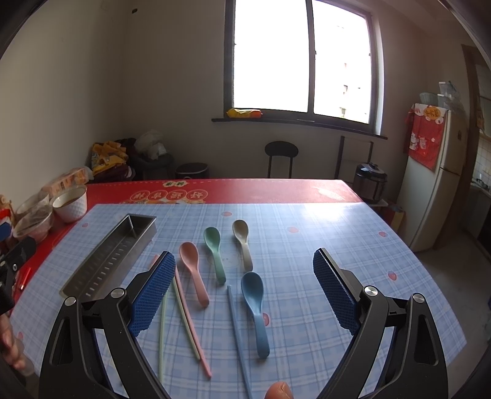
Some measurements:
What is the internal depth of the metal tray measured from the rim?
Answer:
About 3.9 centimeters.
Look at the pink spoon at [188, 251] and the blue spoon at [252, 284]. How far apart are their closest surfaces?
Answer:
About 5.6 centimeters.
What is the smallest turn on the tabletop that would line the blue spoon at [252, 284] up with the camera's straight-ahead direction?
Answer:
About 12 deg.
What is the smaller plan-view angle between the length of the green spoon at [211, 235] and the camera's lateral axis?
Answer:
About 71 deg.
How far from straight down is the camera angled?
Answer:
About 63 deg.
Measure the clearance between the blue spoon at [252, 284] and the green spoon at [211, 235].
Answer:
About 3.2 centimeters.
